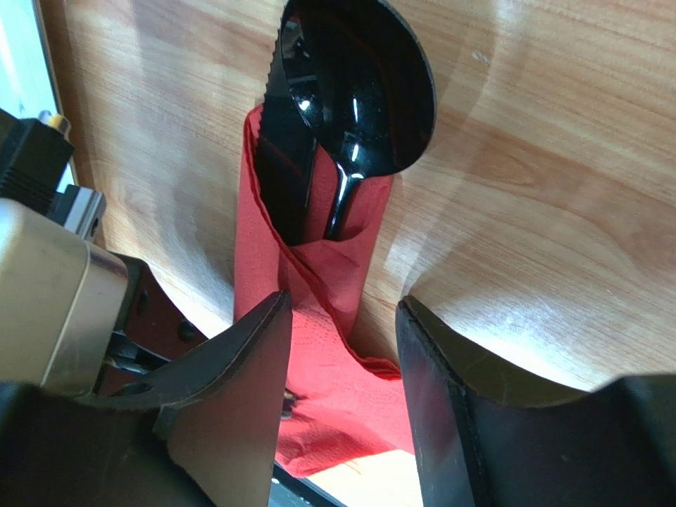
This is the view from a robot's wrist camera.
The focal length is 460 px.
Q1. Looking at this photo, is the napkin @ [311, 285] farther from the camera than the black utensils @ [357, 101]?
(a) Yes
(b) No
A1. (a) Yes

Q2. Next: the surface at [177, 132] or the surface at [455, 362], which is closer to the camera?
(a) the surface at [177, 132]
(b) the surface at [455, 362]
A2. (b) the surface at [455, 362]

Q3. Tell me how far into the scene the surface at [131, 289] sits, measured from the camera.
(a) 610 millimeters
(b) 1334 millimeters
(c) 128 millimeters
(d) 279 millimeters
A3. (c) 128 millimeters

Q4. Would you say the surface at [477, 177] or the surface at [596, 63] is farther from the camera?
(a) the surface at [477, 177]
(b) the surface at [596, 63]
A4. (a) the surface at [477, 177]

